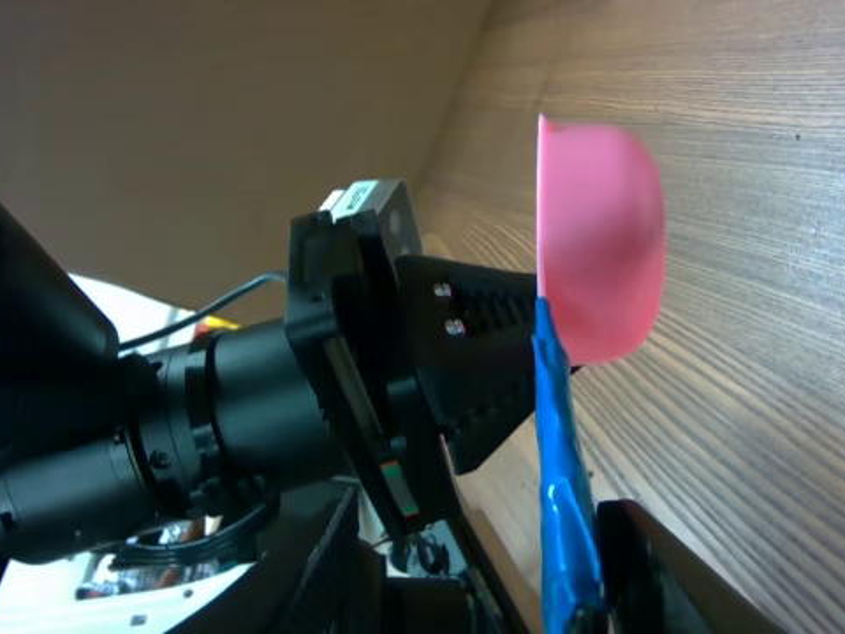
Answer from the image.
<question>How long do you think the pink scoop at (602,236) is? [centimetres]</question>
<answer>6.6</answer>
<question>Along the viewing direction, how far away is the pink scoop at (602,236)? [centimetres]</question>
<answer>14.7</answer>
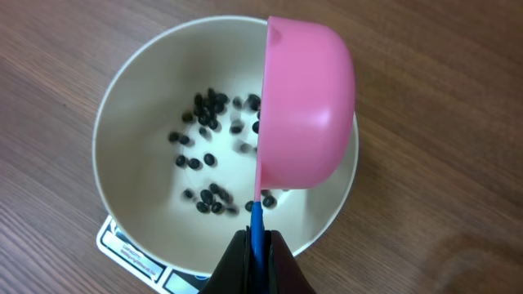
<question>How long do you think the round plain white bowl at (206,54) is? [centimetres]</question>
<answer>15.6</answer>
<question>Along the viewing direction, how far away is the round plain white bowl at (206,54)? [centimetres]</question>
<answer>20.9</answer>
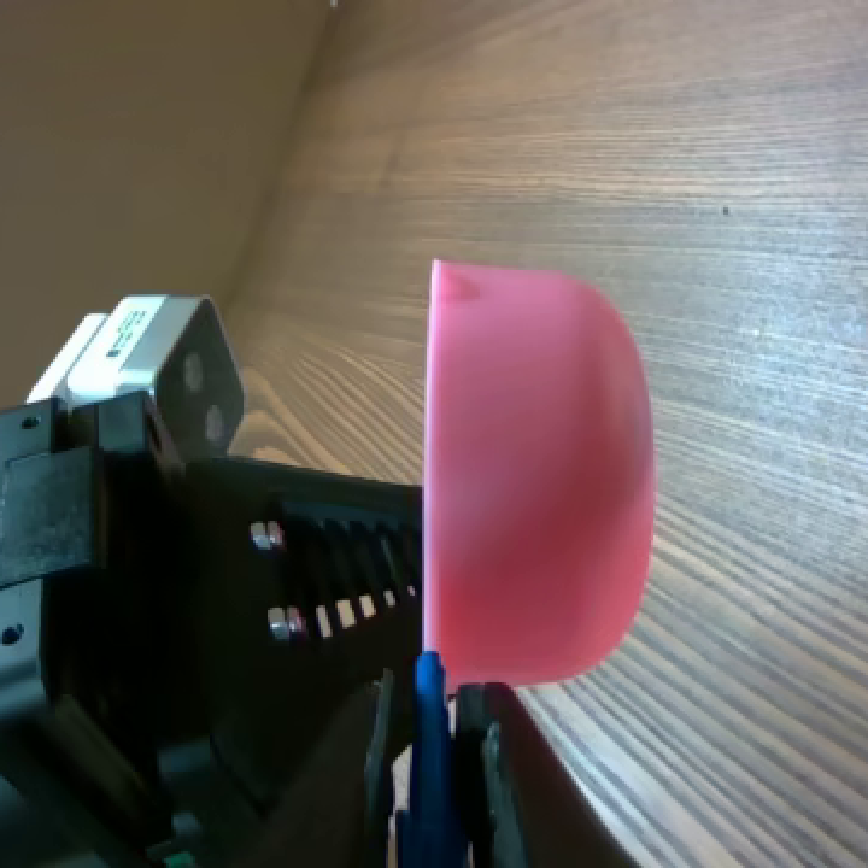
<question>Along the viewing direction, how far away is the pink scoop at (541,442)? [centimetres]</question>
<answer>11.3</answer>
